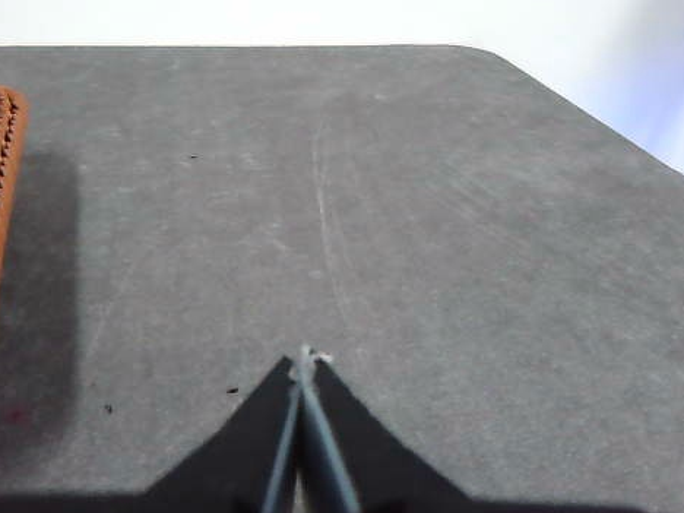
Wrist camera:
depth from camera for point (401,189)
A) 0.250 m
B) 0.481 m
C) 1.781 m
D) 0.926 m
B
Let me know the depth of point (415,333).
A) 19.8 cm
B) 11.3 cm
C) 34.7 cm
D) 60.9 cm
C
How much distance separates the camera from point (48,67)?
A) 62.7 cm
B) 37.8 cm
A
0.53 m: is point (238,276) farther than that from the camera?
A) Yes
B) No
B
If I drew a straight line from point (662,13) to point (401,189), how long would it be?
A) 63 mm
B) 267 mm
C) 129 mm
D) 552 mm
D
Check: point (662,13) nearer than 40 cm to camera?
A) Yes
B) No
B
